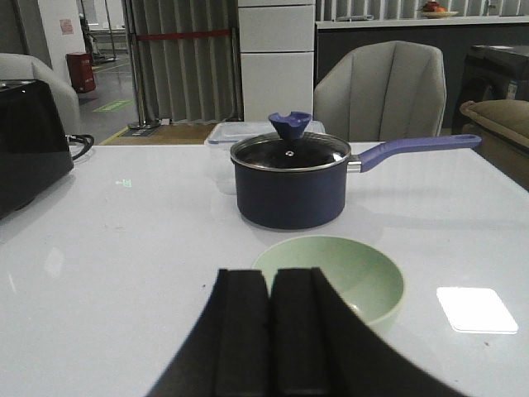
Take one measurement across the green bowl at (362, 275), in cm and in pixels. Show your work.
Physical size: about 13.2 cm
Edge pixels: (268, 248), (401, 298)
Apparent size = sqrt((401 - 268)^2 + (298 - 248)^2) = 142 px
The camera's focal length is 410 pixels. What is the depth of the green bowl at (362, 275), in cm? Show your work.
Depth = focal length * physical size / apparent size = 410 * 13.2 / 142 = 38.1 cm
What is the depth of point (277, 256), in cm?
41.1
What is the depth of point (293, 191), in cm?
52.2
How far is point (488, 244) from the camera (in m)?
0.508
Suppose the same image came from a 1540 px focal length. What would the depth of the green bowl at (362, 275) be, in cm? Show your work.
Depth = focal length * physical size / apparent size = 1540 * 13.2 / 142 = 143.2 cm
